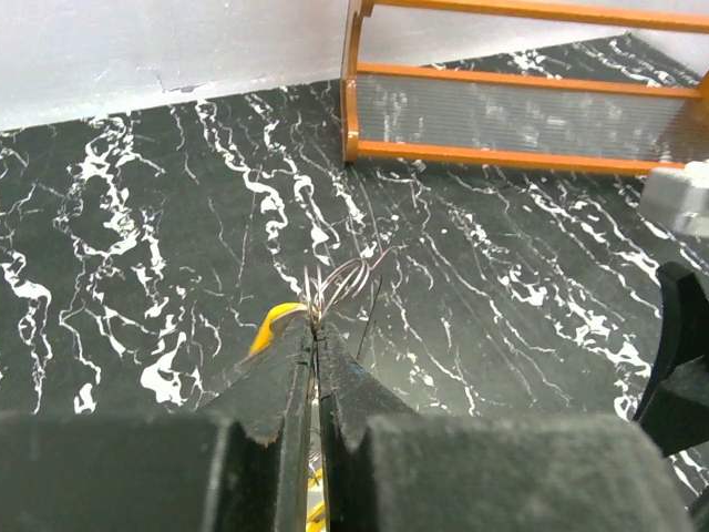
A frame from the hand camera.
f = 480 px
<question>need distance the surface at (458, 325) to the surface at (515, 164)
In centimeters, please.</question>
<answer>roughly 21.7cm</answer>
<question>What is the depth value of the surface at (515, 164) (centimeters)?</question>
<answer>roughly 52.3cm</answer>
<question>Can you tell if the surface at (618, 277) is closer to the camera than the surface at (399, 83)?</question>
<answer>yes</answer>
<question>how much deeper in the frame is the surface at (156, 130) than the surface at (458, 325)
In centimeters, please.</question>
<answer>roughly 11.5cm</answer>
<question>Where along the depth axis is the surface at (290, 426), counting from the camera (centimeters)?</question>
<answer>roughly 7.1cm</answer>
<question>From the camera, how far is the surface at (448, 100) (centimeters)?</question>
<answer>roughly 59.6cm</answer>
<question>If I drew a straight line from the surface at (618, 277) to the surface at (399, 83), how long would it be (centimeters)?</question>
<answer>roughly 33.9cm</answer>
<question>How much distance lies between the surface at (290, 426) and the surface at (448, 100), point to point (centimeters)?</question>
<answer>roughly 58.5cm</answer>
